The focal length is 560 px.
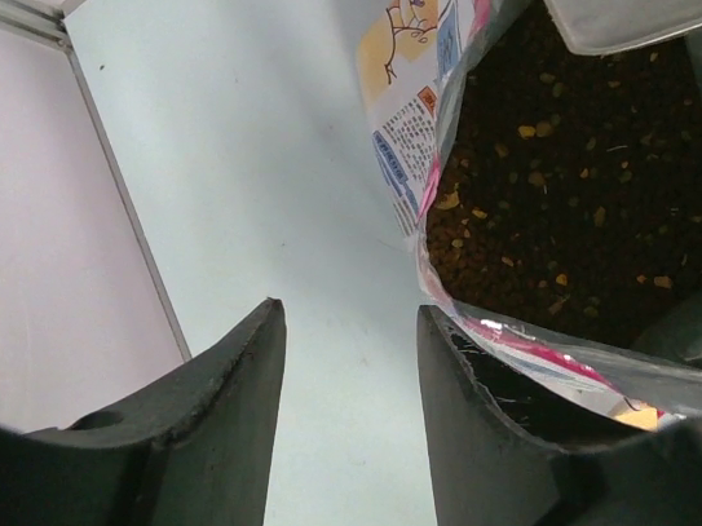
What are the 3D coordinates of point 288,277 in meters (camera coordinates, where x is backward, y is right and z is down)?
(-0.523, -0.058, 0.013)

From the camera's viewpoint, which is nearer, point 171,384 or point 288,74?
point 171,384

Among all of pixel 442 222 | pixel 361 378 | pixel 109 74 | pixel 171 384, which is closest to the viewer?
pixel 171 384

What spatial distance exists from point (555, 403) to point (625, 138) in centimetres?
30.0

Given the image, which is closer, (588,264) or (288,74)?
(588,264)

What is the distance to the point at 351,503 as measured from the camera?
51.1 cm

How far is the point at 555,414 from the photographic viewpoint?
76mm

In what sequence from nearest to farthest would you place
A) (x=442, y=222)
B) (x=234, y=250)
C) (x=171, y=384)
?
(x=171, y=384), (x=442, y=222), (x=234, y=250)

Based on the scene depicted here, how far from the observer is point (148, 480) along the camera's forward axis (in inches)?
2.09

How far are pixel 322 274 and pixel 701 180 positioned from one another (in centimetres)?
30.6

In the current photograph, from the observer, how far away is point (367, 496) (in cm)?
50.5

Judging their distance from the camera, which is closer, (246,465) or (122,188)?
(246,465)

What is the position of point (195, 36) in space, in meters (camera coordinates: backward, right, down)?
(-0.547, -0.155, -0.226)

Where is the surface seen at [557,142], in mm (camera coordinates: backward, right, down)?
(-344, 129, -75)

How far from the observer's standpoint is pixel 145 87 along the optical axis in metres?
0.572

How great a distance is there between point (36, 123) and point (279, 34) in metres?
0.275

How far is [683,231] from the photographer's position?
0.320 metres

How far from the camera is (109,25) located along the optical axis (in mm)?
585

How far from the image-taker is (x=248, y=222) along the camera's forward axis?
536mm

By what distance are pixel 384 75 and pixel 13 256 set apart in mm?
381

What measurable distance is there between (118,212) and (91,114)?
11.9cm

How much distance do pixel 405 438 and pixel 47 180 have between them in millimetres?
429

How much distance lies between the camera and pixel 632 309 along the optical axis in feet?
1.101
